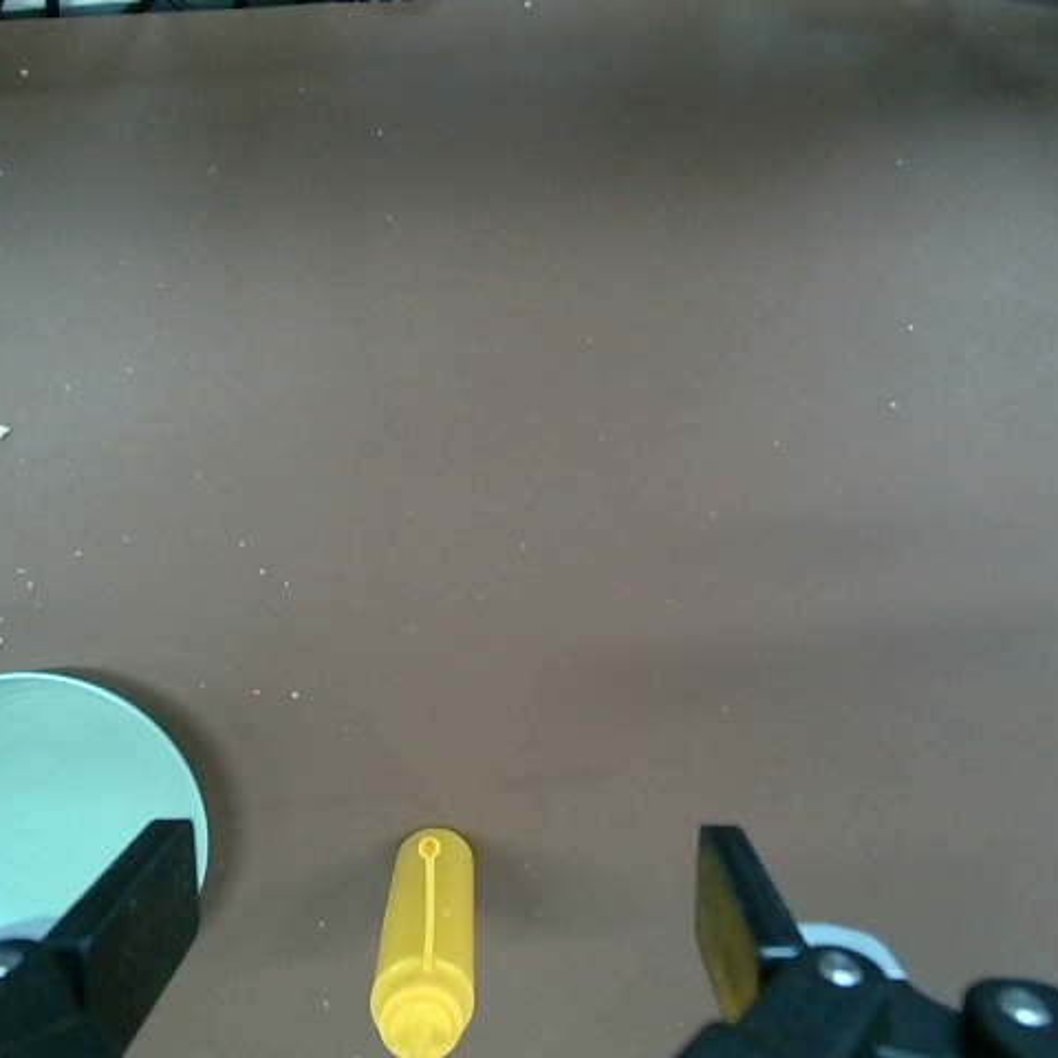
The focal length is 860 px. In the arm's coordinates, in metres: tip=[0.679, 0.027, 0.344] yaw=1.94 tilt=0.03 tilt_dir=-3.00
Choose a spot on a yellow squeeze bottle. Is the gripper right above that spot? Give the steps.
Yellow squeeze bottle: at (422, 997)
Spot straight below the gripper: (485, 586)
Offset right in the image ~ -0.029 m
Offset up in the image ~ -0.168 m
Image right, in the arm's axes = (cos(yaw), sin(yaw)) = (cos(1.94), sin(1.94)) = (-0.361, 0.933)
Image up, in the arm's axes = (-sin(yaw), cos(yaw)) = (-0.933, -0.361)
Move = offset right * image right + offset up * image up = -0.029 * (-0.361, 0.933) + (-0.168) * (-0.933, -0.361) = (0.167, 0.034) m
New position = tip + move = (0.679, 0.027) + (0.167, 0.034) = (0.846, 0.061) m
Distance to move = sqrt(0.167**2 + 0.034**2) = 0.170 m
Lined up (within 0.02 m)? 0.170 >= 0.02, so no
